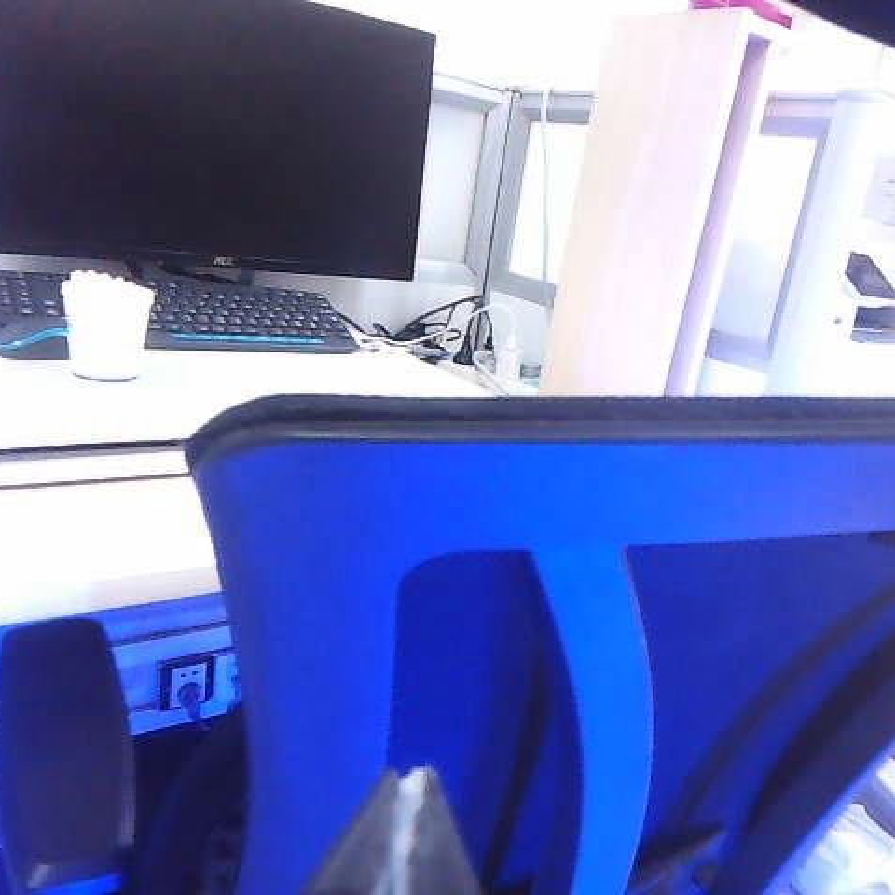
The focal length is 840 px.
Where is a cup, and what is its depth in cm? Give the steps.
Location: (109, 325)
Endpoints: (90, 379), (111, 277)
Apparent size = √((111 − 90)² + (379 − 277)²) = 104 px
Physical size ≈ 10.1 cm
Distance = focal length × physical size ÷ apparent size = 840 × 10.1 ÷ 104 = 81.6 cm
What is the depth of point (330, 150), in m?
1.165
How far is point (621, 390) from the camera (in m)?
1.089
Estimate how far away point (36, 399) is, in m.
0.762
